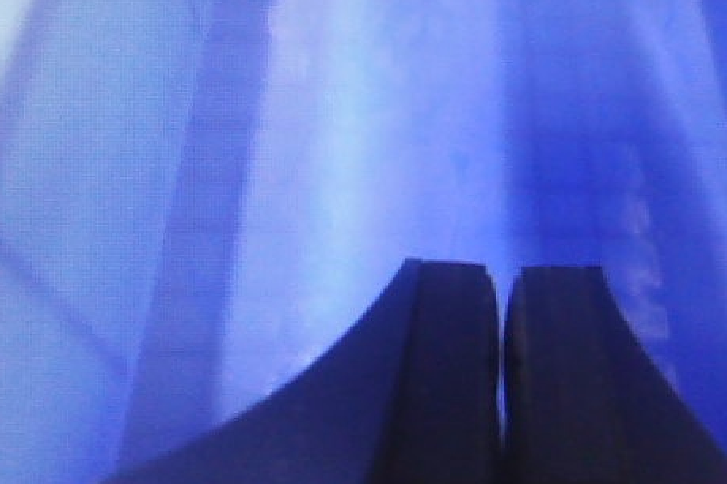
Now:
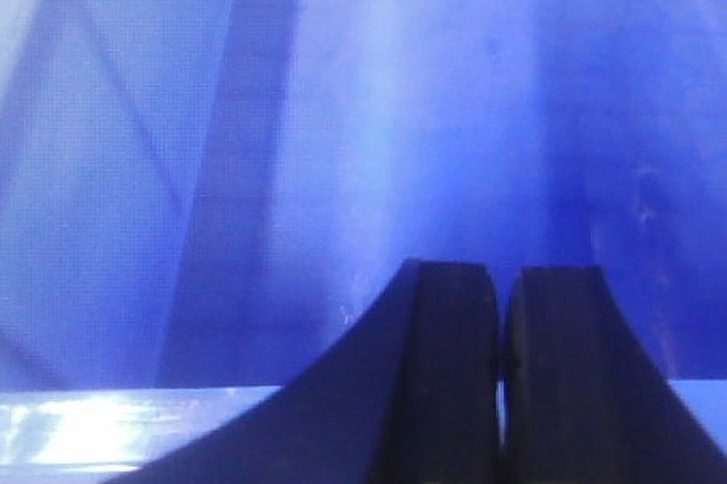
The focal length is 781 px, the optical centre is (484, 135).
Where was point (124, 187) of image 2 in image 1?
[52, 389]
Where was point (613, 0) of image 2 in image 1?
[588, 105]
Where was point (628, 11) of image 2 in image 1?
[603, 118]
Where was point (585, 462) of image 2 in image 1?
on the gripper
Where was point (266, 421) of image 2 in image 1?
on the gripper
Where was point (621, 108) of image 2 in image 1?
[594, 230]
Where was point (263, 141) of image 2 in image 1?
[217, 280]
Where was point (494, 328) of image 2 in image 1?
on the gripper
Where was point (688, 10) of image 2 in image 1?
[665, 114]
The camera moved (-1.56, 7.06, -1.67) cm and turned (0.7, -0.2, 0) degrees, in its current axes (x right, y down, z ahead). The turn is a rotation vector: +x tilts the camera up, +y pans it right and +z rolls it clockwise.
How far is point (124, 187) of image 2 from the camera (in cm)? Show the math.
In image 1: (52, 389)
Lens distortion: small
Corrected for the turn = (52, 389) rotated by (-0.7, 0.2, 0) degrees = (54, 399)
Shift in y = 399 − 187 = 212 px
Pixels from centre = 399 − 135 = 264 px
Depth = (focal length × move down − pixels from centre × move ahead) ÷ shift = (781 × 7.06 − 264 × (-1.67)) ÷ 212 = (5513.86 − (-440.88)) ÷ 212 = 5954.74 ÷ 212 = 28.1 cm
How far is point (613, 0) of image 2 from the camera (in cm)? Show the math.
In image 1: (588, 105)
Lens distortion: small
Corrected for the turn = (588, 105) rotated by (-0.7, 0.2, 0) degrees = (591, 115)
Shift in y = 115 − 0 = 115 px
Pixels from centre = 115 − 135 = -20 px
Depth = (focal length × move down − pixels from centre × move ahead) ÷ shift = (781 × 7.06 − (-20) × (-1.67)) ÷ 115 = (5513.86 − 33.4) ÷ 115 = 5480.46 ÷ 115 = 47.7 cm
